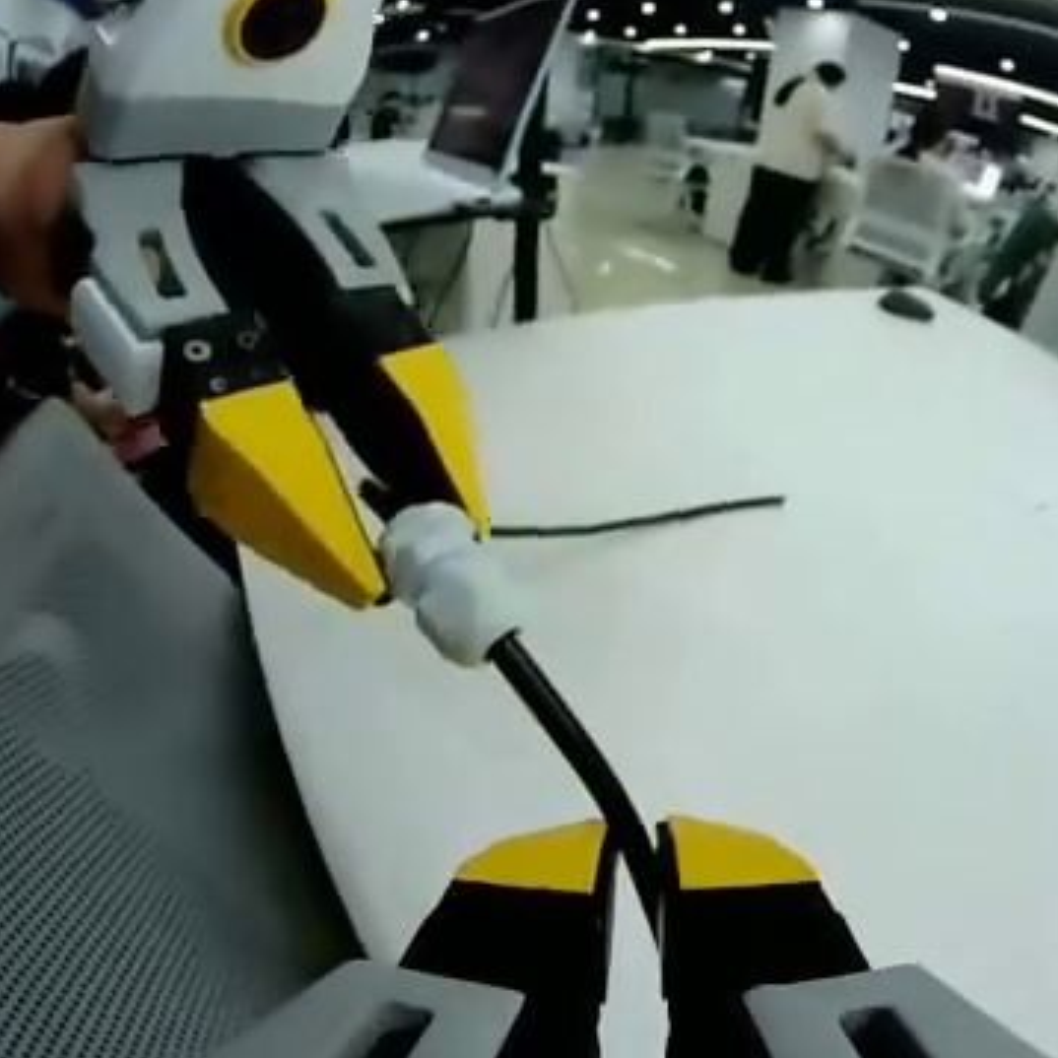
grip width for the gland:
0.019 m.
